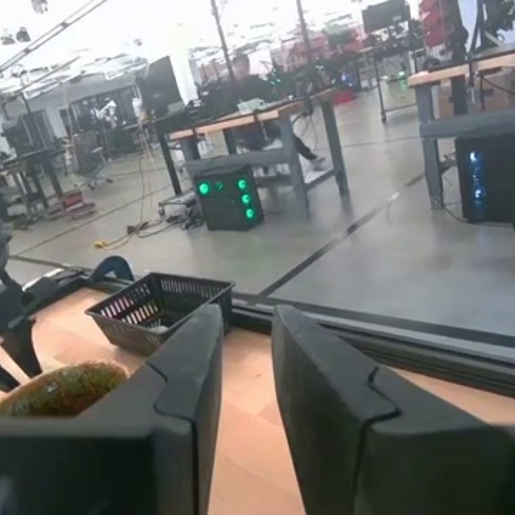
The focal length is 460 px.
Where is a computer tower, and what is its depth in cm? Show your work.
Pixel: (225, 186)
Edge pixels: (220, 168), (235, 229)
Apparent size = sqrt((235 - 220)^2 + (229 - 168)^2) = 63 px
True size ≈ 52.7 cm
Depth = focal length * true size / apparent size = 460 * 52.7 / 63 = 384.8 cm
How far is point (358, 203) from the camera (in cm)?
366.2
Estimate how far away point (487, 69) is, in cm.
276.4
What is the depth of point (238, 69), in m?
3.951
